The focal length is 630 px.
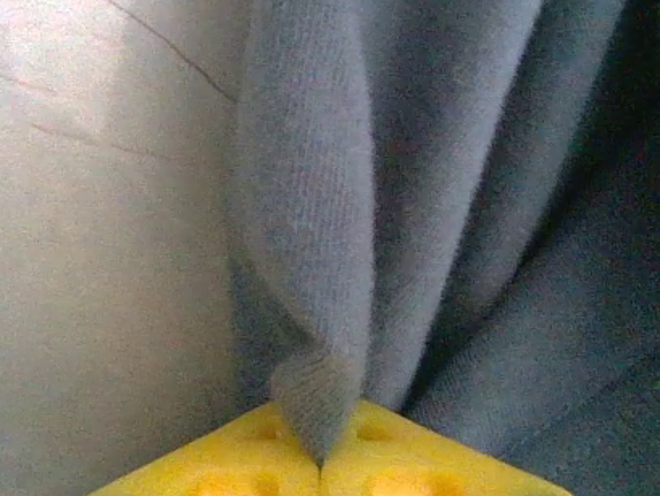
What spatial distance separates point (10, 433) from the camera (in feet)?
0.26

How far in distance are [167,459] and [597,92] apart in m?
0.10

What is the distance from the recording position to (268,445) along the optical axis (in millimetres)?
78

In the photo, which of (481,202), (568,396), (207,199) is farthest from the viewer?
(568,396)

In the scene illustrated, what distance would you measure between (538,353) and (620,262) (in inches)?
1.04

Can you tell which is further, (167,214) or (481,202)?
(481,202)

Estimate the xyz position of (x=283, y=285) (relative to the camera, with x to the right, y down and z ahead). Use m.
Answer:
(-0.005, 0.004, 0.075)

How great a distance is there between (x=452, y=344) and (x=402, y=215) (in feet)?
0.11

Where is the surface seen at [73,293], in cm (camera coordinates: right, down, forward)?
(-3.1, 0.5, 7.7)

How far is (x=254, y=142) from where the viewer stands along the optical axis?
0.239 ft

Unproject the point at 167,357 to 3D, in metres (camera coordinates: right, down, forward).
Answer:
(-0.023, 0.015, 0.091)

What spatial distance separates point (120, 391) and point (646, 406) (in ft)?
0.35

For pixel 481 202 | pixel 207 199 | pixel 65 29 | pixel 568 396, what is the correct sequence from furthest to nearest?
pixel 568 396 > pixel 481 202 > pixel 207 199 > pixel 65 29

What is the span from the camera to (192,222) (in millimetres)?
83

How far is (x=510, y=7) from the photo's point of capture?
3.41 inches

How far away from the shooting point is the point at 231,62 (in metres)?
0.08

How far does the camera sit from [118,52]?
6.7 centimetres

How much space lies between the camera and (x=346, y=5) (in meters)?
0.07

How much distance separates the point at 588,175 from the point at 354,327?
0.07m

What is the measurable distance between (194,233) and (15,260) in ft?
0.07

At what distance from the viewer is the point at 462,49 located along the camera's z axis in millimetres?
88

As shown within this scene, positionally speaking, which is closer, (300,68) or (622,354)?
(300,68)
